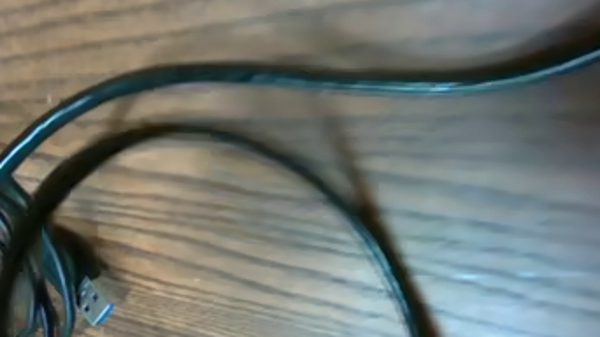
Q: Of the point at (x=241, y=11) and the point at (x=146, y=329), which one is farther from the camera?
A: That would be the point at (x=146, y=329).
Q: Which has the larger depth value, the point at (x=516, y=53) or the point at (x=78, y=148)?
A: I'd go with the point at (x=78, y=148).
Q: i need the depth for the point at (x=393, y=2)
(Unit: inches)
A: Its depth is about 5.0 inches.
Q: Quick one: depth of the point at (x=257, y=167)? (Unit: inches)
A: That's 6.2 inches.
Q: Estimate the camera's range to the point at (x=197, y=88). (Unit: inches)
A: The point at (x=197, y=88) sits about 6.1 inches away.
